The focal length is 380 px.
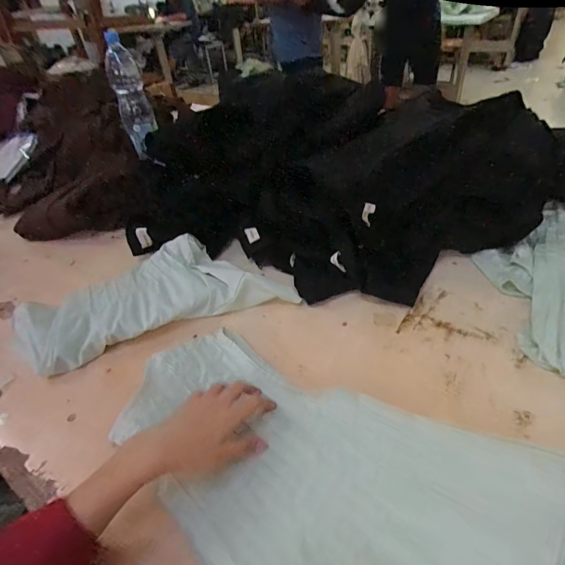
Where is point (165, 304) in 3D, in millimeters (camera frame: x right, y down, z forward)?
(-182, 35, 586)

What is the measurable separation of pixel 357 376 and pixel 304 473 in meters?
0.145

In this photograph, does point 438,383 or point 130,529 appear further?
point 438,383

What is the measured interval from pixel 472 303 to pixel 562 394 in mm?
165

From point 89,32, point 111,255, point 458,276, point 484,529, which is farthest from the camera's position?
point 89,32

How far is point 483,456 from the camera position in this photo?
1.224 ft

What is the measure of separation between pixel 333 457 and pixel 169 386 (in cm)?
22.1

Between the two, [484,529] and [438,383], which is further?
[438,383]

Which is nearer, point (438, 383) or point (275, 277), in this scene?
point (438, 383)

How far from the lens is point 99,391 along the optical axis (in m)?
0.526

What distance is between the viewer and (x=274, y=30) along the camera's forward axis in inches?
73.48

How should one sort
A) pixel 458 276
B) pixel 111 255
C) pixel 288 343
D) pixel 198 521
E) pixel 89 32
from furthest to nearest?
pixel 89 32 > pixel 111 255 > pixel 458 276 > pixel 288 343 > pixel 198 521

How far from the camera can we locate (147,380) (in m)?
0.491

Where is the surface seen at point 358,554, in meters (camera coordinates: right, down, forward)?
(0.068, 0.244, 0.337)

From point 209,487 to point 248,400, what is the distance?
9.6cm

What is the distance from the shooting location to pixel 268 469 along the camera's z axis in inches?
15.90

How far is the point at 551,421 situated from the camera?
0.421 metres

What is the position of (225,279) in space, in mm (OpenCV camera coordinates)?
(-90, -5, 596)

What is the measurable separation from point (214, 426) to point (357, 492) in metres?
0.158

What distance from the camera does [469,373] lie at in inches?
18.96

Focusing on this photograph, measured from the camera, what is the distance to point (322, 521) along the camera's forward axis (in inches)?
14.23

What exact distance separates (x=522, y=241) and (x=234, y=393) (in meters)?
0.542

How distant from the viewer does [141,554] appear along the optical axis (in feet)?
1.201
